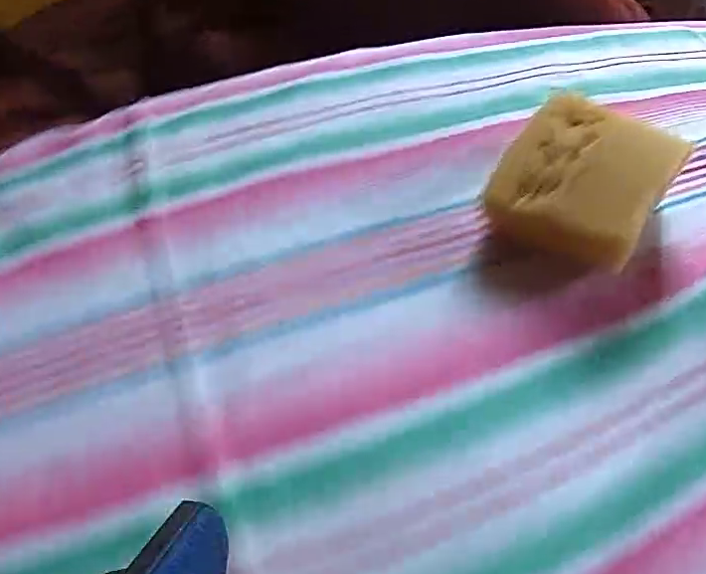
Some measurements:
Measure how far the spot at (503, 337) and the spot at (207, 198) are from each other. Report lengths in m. 0.128 m
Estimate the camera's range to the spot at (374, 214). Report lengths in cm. 23.1 cm
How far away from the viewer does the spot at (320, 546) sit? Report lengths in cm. 15.4 cm
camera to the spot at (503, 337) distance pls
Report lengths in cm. 19.6 cm
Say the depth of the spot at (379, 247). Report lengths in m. 0.221 m
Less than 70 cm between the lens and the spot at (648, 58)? yes
